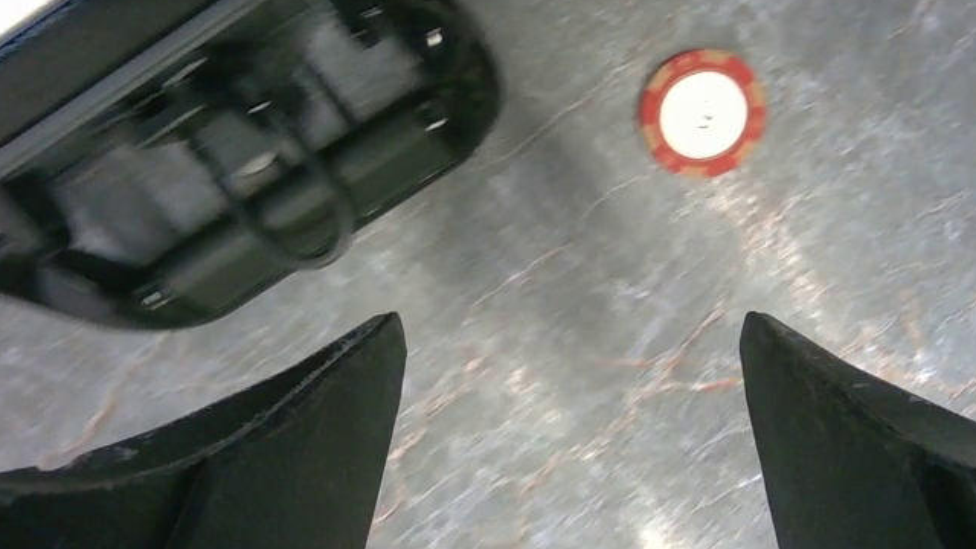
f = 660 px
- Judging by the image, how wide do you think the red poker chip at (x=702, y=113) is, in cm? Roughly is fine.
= 4
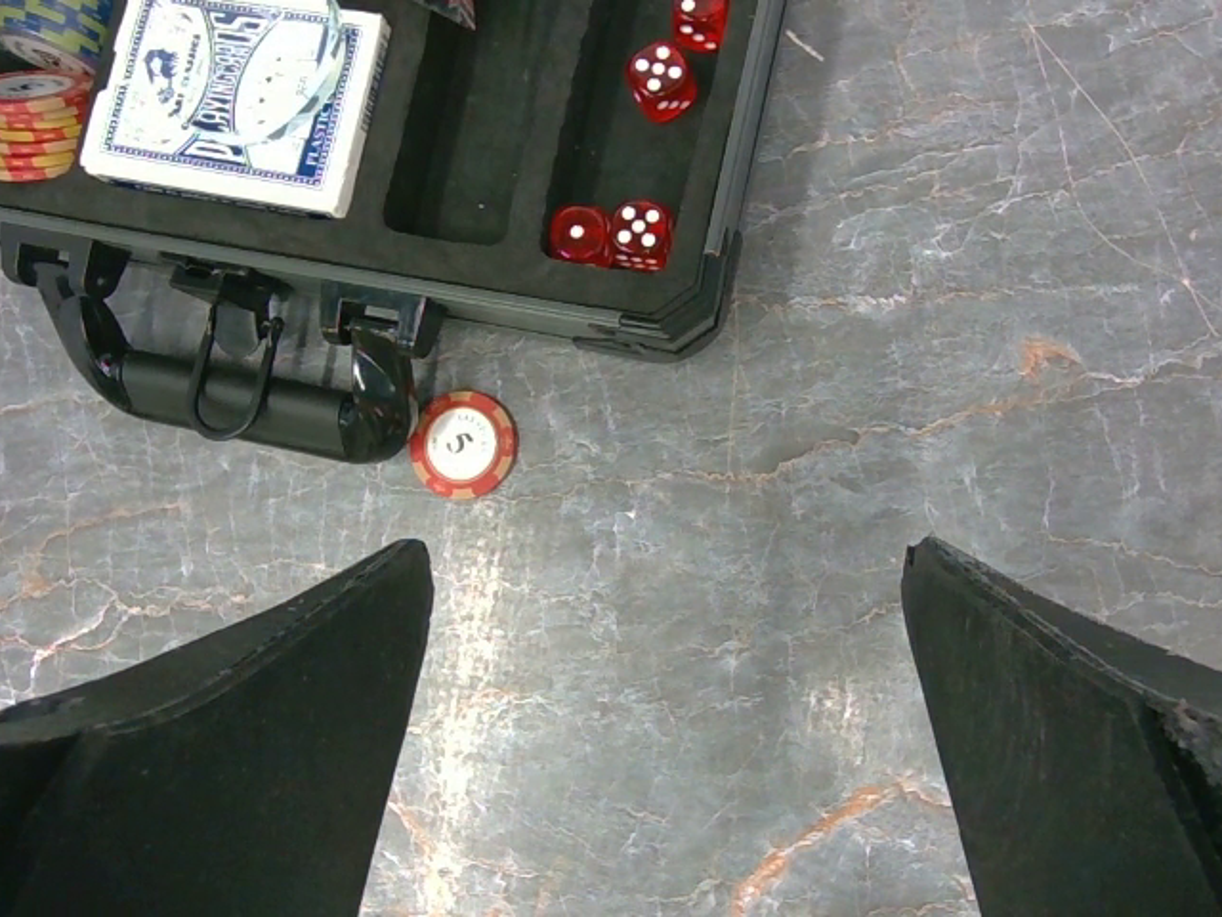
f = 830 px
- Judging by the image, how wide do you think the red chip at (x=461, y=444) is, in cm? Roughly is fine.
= 4
